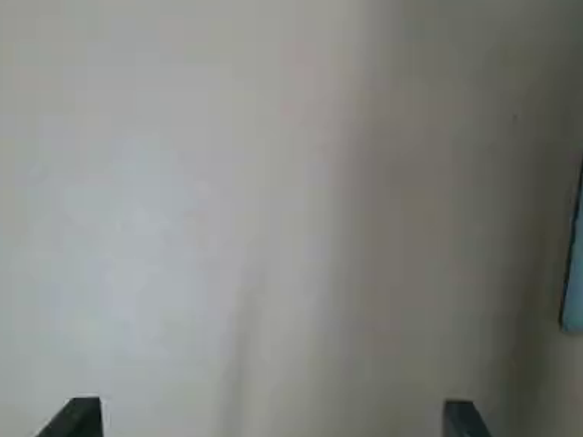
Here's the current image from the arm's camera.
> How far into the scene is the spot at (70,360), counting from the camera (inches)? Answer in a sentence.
The depth of the spot at (70,360) is 25.5 in.
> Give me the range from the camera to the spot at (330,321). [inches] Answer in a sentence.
The distance from the camera to the spot at (330,321) is 25.8 in.
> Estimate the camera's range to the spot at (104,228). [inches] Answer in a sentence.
Judging by eye, the spot at (104,228) is 24.9 in from the camera.
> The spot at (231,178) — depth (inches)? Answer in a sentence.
In camera coordinates, the spot at (231,178) has a depth of 24.8 in.
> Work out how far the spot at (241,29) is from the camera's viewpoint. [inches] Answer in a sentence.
The camera sees the spot at (241,29) at a depth of 24.1 in.
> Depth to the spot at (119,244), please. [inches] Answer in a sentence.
The estimated depth of the spot at (119,244) from the camera is 25.0 in.
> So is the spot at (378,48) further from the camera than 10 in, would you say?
yes
